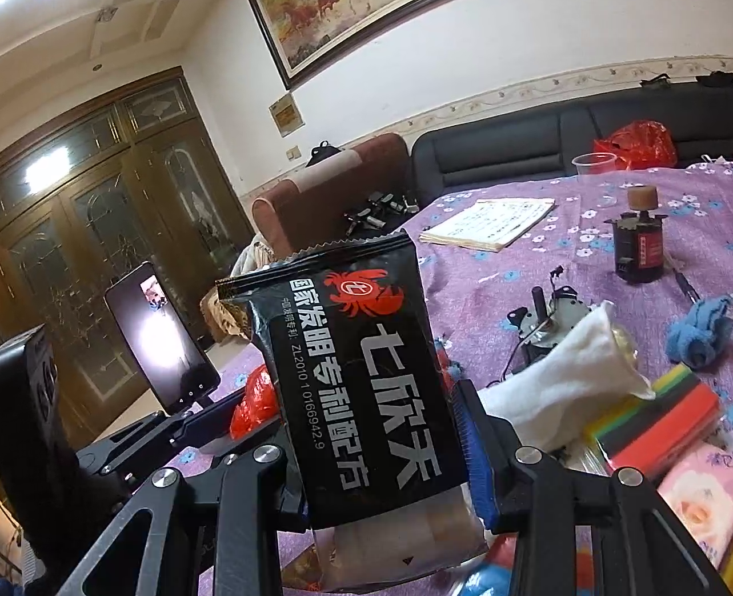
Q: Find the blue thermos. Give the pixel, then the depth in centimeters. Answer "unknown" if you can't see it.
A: unknown
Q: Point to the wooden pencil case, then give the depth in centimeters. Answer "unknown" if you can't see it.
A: unknown
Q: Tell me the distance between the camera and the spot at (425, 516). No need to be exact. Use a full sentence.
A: The camera sees the spot at (425, 516) at a depth of 8 cm.
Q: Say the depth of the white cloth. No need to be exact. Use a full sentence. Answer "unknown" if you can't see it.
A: Looking through the camera, the white cloth is about 15 cm away.
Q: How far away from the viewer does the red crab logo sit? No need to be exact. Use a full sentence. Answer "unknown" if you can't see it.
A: The camera sees the red crab logo at a depth of 10 cm.
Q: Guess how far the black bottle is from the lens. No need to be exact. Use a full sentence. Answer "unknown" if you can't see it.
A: From the viewpoint of this photo, the black bottle is 25 cm away.
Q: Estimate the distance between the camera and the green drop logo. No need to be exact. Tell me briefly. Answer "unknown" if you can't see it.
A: unknown
